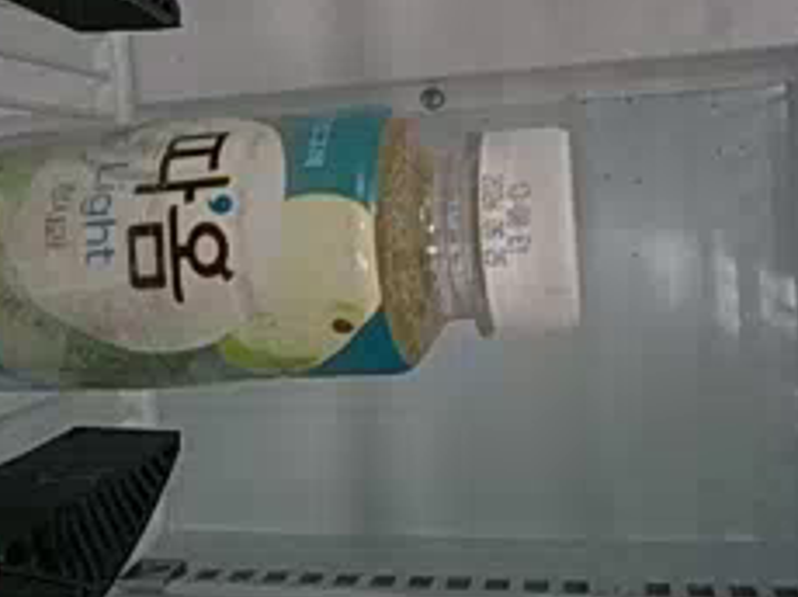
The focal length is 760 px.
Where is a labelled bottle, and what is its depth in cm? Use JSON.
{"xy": [192, 251], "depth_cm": 13.4}
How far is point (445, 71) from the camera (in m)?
0.29
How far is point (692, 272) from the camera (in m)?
0.29
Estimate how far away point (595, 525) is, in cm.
30.0
